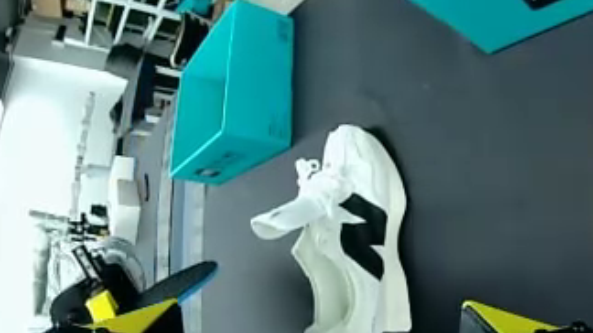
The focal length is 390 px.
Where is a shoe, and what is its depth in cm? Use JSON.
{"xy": [345, 213], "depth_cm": 44.6}
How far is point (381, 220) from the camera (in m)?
0.453
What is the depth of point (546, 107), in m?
0.333
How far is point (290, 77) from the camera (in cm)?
74.6
